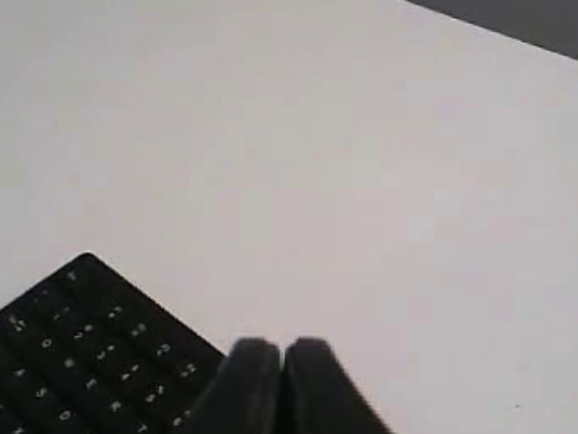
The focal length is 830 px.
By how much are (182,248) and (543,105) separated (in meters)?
0.30

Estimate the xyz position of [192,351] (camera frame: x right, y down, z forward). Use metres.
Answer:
(-0.048, 0.067, 0.417)

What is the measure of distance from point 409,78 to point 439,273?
0.21m

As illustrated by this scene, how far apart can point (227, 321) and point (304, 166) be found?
0.14 m

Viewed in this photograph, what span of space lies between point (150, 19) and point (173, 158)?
20.1 cm

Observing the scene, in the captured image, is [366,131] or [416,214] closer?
[416,214]

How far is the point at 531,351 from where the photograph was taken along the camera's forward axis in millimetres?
452

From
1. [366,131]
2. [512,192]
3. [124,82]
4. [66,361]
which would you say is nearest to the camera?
[66,361]

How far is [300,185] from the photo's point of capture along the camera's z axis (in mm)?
546

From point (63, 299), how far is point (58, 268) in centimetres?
4.7

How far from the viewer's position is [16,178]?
554 mm

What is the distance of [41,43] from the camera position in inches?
27.14

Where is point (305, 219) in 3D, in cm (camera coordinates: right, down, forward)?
(1.1, 0.2, 52.0)

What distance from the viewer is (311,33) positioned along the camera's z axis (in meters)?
0.69

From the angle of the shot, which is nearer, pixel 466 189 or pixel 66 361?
pixel 66 361

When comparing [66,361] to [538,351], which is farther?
[538,351]

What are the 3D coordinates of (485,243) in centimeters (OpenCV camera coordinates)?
(12.0, 1.6, 51.5)

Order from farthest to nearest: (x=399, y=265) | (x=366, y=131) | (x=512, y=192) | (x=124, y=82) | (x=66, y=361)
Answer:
(x=124, y=82)
(x=366, y=131)
(x=512, y=192)
(x=399, y=265)
(x=66, y=361)

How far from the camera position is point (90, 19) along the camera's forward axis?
0.72m

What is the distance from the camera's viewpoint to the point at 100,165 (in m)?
0.56

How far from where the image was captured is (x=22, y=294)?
474 millimetres

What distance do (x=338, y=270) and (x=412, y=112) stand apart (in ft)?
0.58

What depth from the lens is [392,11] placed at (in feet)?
2.40
